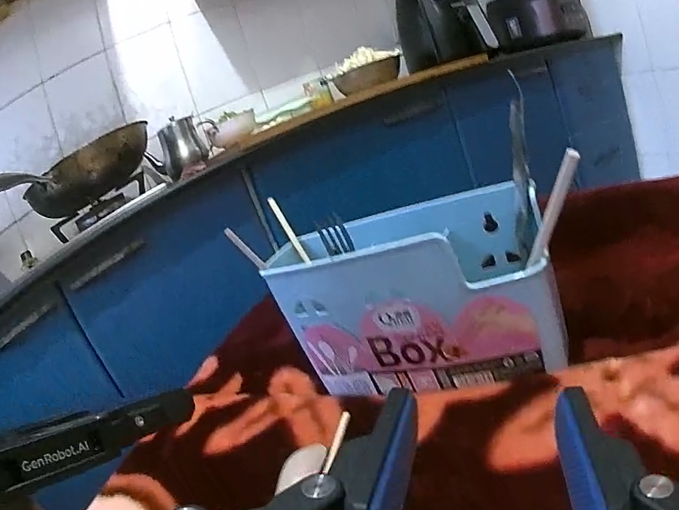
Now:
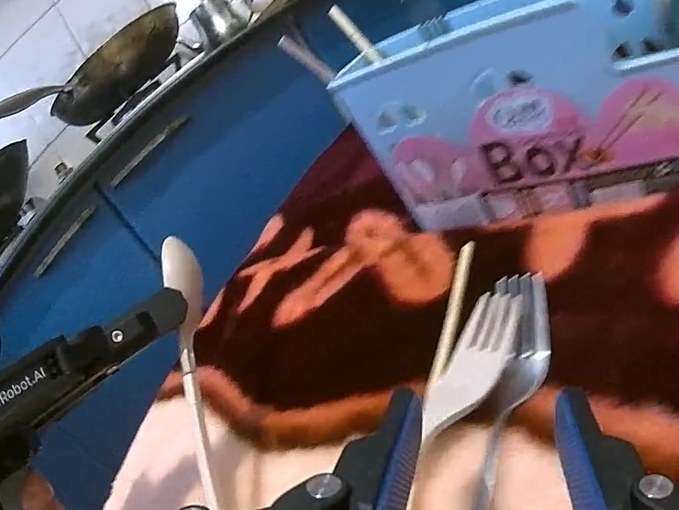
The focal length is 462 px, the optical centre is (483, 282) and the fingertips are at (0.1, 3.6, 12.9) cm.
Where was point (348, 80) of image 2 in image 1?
[273, 273]
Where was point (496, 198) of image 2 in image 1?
[380, 377]
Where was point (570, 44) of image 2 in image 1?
[434, 269]
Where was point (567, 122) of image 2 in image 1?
[431, 326]
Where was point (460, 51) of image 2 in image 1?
[354, 267]
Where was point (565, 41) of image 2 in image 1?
[431, 266]
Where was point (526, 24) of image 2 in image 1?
[402, 253]
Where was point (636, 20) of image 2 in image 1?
[500, 237]
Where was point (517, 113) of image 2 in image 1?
[394, 318]
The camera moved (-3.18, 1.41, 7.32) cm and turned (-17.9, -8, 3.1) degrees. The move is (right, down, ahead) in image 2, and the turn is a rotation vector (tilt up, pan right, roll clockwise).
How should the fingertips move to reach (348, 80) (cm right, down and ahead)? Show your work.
Same point in image 1: (273, 273)
Lens distortion: too large to triangulate
Depth by eye ~ 21.4 cm
Right of the camera ~ -7.0 cm
Down from the camera ~ -10.4 cm
Offset = (right, down, depth) - fingertips = (-7.0, -10.4, 21.4) - (0.1, 3.6, 12.9) = (-7.1, -14.0, 8.5) cm
Between the fingers? no
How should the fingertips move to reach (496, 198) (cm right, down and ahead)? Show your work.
Same point in image 1: (380, 377)
Lens distortion: too large to triangulate
Depth by eye ~ 24.8 cm
Right of the camera = (x - centre x) * depth / focal length = (496 - 483) * 24.8 / 462 = 0.7 cm
Down from the camera = (y - centre y) * depth / focal length = (198 - 282) * 24.8 / 462 = -4.5 cm
Offset = (right, down, depth) - fingertips = (0.7, -4.5, 24.8) - (0.1, 3.6, 12.9) = (0.6, -8.1, 11.9) cm
Between the fingers? no
